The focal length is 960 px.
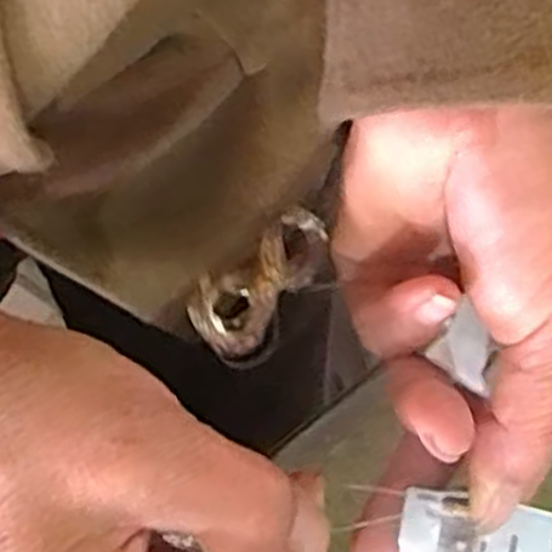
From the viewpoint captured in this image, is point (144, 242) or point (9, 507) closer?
point (9, 507)

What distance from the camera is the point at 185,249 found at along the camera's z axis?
41.5 centimetres

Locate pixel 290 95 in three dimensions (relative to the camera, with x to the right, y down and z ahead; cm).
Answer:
(0.7, -8.3, 43.5)

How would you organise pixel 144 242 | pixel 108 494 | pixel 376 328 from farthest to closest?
1. pixel 144 242
2. pixel 376 328
3. pixel 108 494

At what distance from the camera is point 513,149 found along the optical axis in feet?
0.701

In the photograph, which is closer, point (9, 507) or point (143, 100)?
point (9, 507)

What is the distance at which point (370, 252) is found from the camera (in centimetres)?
25.3

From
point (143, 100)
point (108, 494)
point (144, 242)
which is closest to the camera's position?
point (108, 494)

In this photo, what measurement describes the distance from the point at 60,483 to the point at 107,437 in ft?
0.045

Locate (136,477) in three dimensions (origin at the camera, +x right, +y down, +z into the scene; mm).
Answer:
(-30, 43, 210)

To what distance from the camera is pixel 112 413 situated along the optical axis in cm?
21.6

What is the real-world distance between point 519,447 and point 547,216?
56mm

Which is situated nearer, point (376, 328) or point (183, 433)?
point (183, 433)

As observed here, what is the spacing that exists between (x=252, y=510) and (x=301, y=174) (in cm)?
24.9

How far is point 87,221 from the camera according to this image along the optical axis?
39.6 centimetres

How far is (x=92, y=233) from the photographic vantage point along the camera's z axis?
0.396 meters

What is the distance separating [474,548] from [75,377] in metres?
0.110

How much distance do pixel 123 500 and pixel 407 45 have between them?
0.395ft

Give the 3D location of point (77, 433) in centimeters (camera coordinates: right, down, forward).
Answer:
(-4.3, 3.4, 21.2)

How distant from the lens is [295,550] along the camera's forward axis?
22.9 cm

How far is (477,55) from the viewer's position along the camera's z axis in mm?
211

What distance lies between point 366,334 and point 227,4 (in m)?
0.157

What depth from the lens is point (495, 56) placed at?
0.209m
